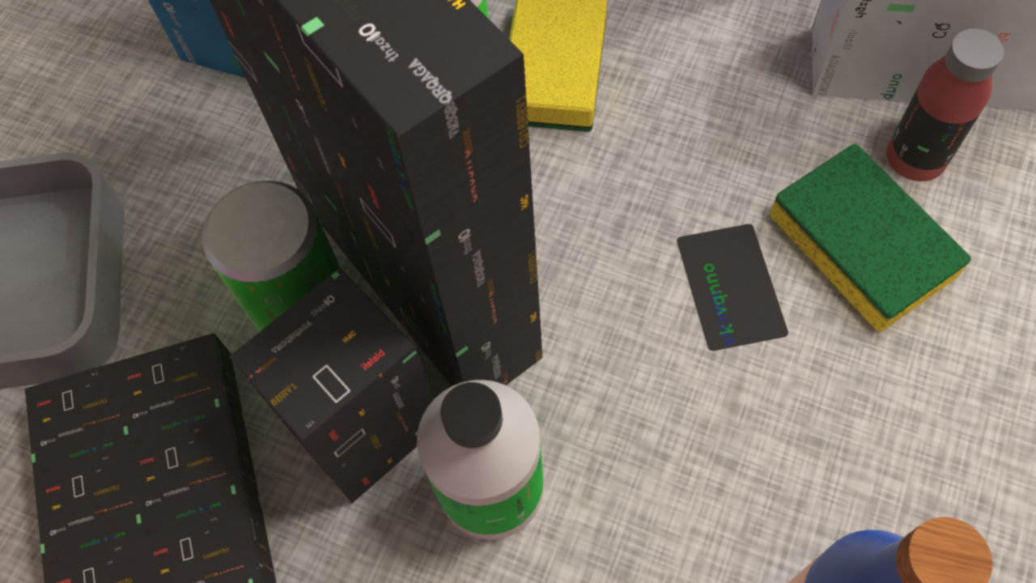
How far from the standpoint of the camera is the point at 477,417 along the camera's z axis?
0.50 meters

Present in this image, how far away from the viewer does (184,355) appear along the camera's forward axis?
25.20 inches

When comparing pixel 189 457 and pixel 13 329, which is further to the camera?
pixel 13 329

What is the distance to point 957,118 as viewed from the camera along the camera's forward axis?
25.21 inches

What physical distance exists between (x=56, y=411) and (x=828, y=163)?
0.52m

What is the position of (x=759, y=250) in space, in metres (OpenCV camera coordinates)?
(0.164, -0.028, 0.691)

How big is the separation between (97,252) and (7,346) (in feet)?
0.30

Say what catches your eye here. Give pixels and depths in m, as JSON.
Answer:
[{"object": "box", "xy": [409, 161], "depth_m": 0.387}]

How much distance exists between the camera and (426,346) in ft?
2.12

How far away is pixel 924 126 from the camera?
66.0 centimetres

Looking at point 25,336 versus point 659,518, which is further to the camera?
point 25,336

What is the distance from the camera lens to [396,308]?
2.144 ft

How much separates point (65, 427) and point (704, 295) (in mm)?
414

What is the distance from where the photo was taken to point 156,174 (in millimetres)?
740

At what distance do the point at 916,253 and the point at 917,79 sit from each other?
0.14m

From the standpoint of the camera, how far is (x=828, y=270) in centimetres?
67.2

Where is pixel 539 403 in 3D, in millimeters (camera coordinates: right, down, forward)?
(14, 72, 652)

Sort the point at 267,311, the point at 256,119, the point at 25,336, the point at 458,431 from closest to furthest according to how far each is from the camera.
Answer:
the point at 458,431
the point at 267,311
the point at 25,336
the point at 256,119
